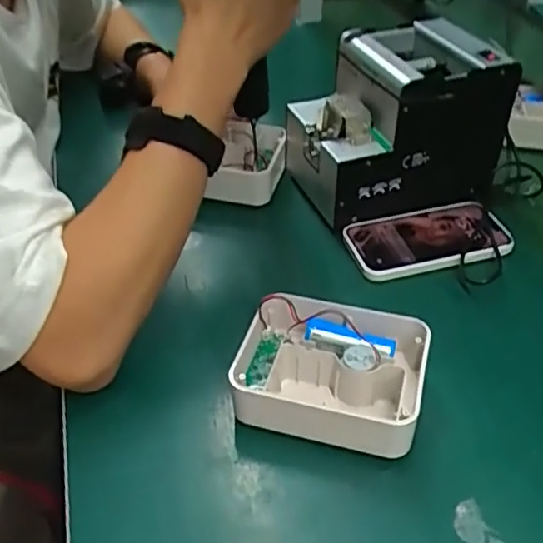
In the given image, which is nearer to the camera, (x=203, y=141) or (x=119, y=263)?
(x=119, y=263)

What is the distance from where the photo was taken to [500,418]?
42.2 centimetres

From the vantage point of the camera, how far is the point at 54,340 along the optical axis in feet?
1.316

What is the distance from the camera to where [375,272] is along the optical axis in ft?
1.755

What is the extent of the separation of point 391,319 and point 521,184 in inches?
11.38

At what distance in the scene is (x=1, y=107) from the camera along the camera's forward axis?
413 millimetres

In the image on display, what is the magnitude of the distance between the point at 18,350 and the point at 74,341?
0.036 m

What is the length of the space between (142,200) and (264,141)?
0.286 metres

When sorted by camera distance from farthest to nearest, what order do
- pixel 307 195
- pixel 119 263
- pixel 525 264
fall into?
1. pixel 307 195
2. pixel 525 264
3. pixel 119 263

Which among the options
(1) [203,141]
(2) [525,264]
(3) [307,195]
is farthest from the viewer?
(3) [307,195]

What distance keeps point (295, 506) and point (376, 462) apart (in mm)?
62

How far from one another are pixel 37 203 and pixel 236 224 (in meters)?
0.243

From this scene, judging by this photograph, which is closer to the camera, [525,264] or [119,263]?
[119,263]

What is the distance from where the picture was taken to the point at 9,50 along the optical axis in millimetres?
560

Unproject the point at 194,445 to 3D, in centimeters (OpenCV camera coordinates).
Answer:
(-5.2, 11.9, 41.7)

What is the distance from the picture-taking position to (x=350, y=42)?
0.580 meters

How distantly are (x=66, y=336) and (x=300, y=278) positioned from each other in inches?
10.08

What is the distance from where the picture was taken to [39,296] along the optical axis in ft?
1.274

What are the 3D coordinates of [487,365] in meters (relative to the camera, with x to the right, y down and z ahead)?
(0.163, 0.071, 0.455)

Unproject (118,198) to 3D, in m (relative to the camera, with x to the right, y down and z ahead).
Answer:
(-0.100, -0.048, 0.405)

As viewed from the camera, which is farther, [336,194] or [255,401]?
[336,194]

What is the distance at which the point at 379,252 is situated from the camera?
1.892 ft

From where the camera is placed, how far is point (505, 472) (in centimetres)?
39.4
